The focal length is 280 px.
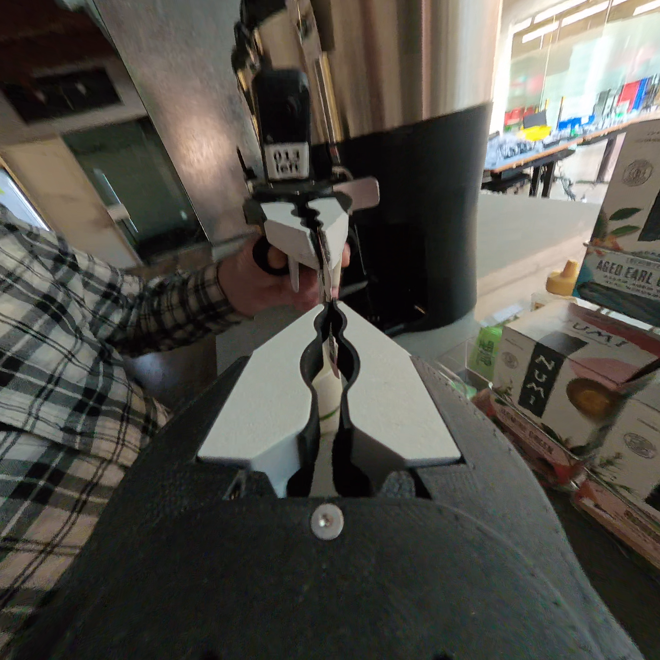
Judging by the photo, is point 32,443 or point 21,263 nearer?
point 32,443

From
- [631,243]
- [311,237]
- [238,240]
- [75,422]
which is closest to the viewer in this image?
[311,237]

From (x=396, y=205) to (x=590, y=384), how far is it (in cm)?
29.8

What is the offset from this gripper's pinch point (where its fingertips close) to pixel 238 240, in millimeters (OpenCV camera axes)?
(-454, -432, 1223)

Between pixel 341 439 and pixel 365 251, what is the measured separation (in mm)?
299

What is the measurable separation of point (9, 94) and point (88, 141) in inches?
37.00

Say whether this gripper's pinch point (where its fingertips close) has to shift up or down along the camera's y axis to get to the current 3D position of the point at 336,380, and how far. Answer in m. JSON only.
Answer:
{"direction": "down", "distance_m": 0.074}

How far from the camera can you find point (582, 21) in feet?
13.366

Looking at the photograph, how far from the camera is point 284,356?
0.094 meters

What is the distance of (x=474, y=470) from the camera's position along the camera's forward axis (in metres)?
0.062

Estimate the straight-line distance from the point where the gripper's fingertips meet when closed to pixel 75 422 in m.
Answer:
0.259

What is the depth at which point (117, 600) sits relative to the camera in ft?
0.133

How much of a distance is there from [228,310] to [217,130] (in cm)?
117.5

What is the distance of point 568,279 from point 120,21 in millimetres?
1536

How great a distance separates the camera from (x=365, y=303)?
575mm

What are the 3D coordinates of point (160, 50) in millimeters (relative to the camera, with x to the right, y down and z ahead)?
(-616, -1017, 1006)

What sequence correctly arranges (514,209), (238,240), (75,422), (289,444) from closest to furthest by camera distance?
(289,444)
(75,422)
(514,209)
(238,240)

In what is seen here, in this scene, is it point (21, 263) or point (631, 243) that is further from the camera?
point (21, 263)

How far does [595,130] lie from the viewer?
298.5 cm

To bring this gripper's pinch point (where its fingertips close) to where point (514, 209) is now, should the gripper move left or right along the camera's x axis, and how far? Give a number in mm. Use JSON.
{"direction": "right", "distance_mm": 571}

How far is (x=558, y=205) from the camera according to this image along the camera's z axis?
817 millimetres

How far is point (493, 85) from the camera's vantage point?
0.338 m

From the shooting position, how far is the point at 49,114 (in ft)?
14.642

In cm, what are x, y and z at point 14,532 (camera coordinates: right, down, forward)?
(-21.6, 13.9, 19.0)

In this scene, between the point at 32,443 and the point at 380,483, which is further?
the point at 32,443

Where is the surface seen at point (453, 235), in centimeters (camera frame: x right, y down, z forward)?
(18.3, -13.9, 40.9)

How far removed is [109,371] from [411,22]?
0.478m
